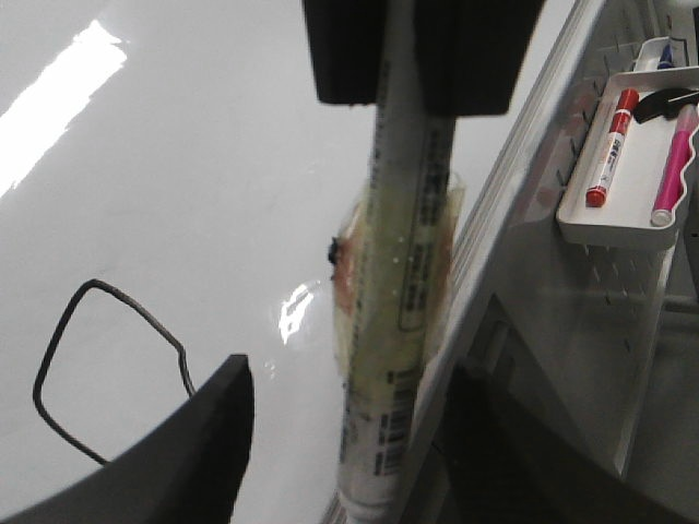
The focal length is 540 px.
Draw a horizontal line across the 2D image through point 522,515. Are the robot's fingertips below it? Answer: no
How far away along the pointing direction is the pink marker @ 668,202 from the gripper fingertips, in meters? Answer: 0.302 meters
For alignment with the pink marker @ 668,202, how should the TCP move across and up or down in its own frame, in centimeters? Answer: 25.0 centimeters to the right, then 4.8 centimeters down
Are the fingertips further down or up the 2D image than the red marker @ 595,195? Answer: down
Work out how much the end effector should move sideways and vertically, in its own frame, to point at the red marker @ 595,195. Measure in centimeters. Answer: 21.1 centimeters to the right, then 5.3 centimeters down
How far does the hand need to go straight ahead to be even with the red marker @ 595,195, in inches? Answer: 13.3 inches
